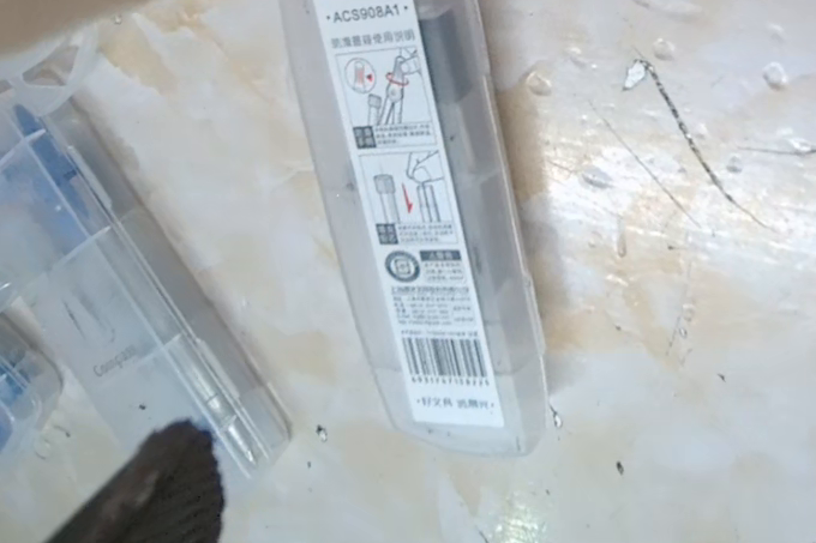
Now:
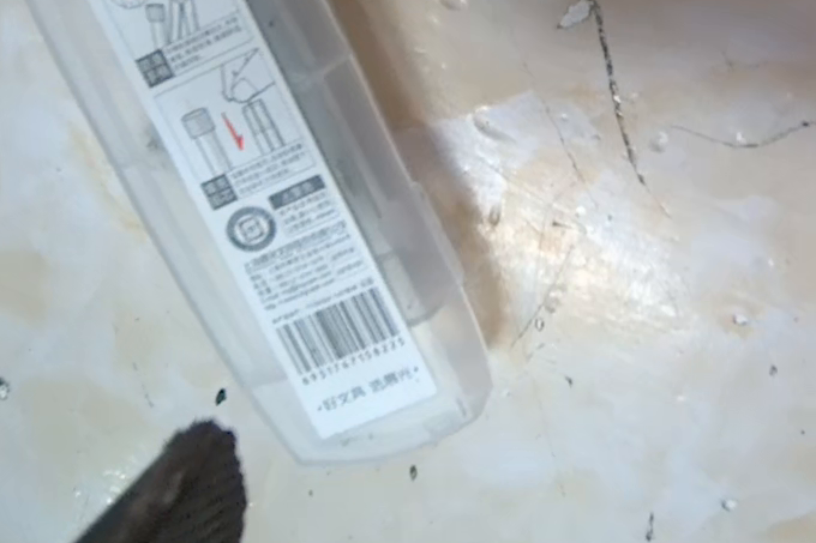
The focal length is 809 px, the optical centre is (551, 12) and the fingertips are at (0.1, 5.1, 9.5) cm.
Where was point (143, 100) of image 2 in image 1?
[352, 158]
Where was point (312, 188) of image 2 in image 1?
[451, 257]
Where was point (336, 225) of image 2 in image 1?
[462, 288]
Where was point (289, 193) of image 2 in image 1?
[435, 254]
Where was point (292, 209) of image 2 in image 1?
[434, 265]
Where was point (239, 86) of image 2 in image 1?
[418, 171]
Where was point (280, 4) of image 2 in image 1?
[461, 124]
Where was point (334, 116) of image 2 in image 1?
[479, 211]
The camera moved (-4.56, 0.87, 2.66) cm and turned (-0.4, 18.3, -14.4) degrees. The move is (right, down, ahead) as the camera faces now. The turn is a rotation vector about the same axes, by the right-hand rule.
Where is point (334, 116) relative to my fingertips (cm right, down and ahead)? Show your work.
In image 1: (479, 211)
Lens distortion: small
Without the rotation = (479, 211) rotated by (0.4, -18.3, 14.4) degrees = (151, 163)
Disparity in x = 151 - 334 = -183 px
Pixels from centre = 151 - 551 = -400 px
Depth = (focal length * move right - pixels from centre * move ahead) / disparity = (809 * (-4.56) - (-400) * 2.66) / (-183) = (-3689.04 - (-1064)) / (-183) = -2625.04 / (-183) = 14.3 cm
Right of the camera ≈ -3.9 cm
Down from the camera ≈ 1.7 cm
Offset = (right, down, depth) - fingertips = (-3.9, 1.7, 14.3) - (0.1, 5.1, 9.5) = (-4.0, -3.4, 4.8) cm
Between the fingers? no
